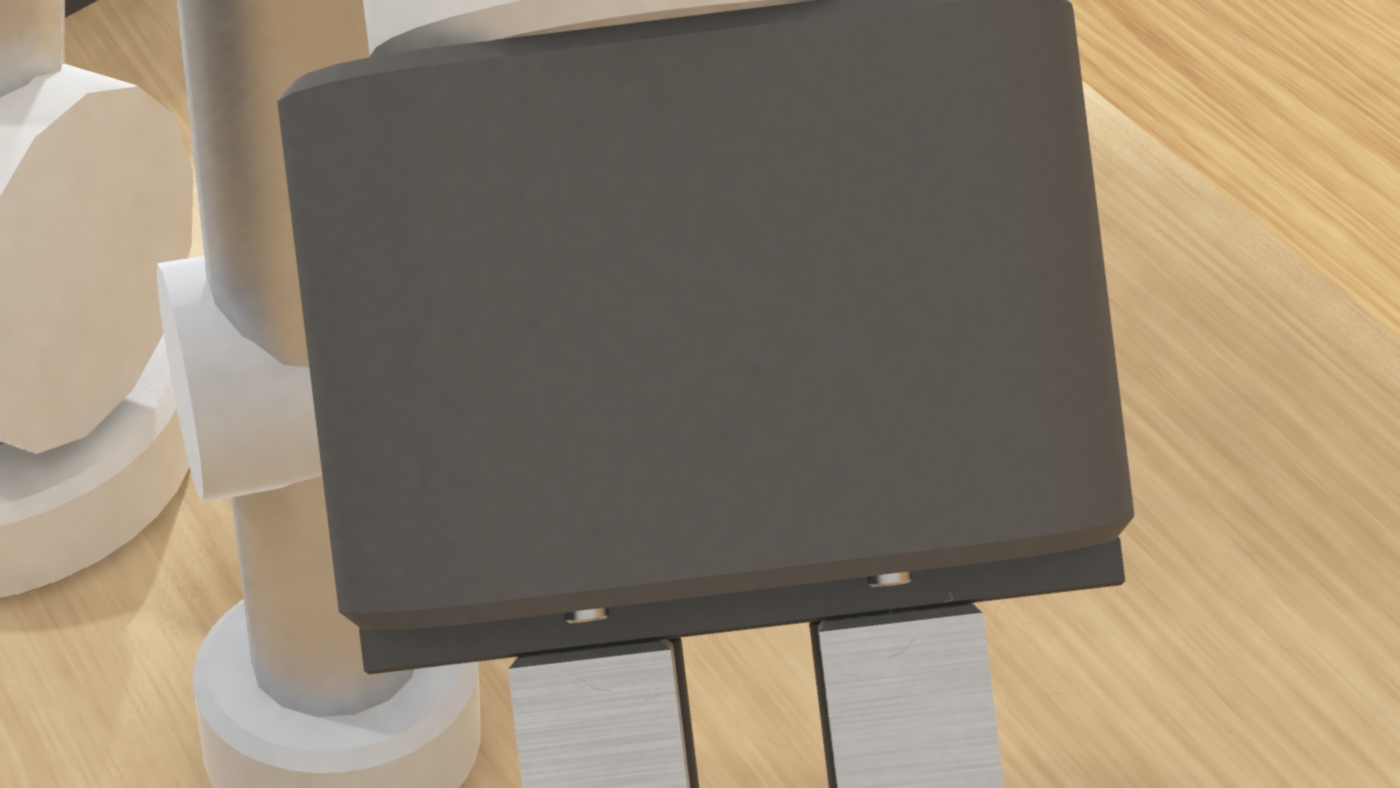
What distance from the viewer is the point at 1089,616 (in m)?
0.757

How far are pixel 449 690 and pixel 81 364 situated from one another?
0.150m

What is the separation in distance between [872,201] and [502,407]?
4.6 centimetres

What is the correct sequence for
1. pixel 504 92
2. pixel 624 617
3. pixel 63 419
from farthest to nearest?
pixel 63 419, pixel 624 617, pixel 504 92

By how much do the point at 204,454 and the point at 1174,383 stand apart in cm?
36.7

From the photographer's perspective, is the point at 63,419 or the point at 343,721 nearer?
the point at 343,721

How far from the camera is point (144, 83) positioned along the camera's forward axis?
0.963 meters

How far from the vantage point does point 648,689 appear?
0.980 feet

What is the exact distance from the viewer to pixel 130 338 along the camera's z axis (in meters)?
0.754

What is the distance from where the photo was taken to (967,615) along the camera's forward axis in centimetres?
29.8

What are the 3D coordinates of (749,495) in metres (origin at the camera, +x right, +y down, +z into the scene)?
(0.005, 0.011, 0.280)

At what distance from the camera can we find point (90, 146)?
27.77 inches

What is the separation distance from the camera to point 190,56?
54.4cm

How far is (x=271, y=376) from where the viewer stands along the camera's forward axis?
593mm

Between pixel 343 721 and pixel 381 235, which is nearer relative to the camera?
pixel 381 235

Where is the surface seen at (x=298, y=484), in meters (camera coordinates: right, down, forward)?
(-0.096, 0.022, 0.619)

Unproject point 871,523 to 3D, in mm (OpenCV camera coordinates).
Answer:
(19, 14, 280)

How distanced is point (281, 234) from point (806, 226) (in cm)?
30.5

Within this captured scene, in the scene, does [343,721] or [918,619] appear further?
[343,721]

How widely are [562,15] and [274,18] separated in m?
0.261

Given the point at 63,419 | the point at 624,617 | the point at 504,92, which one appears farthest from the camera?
the point at 63,419

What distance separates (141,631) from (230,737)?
3.40 inches

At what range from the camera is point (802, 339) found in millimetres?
280
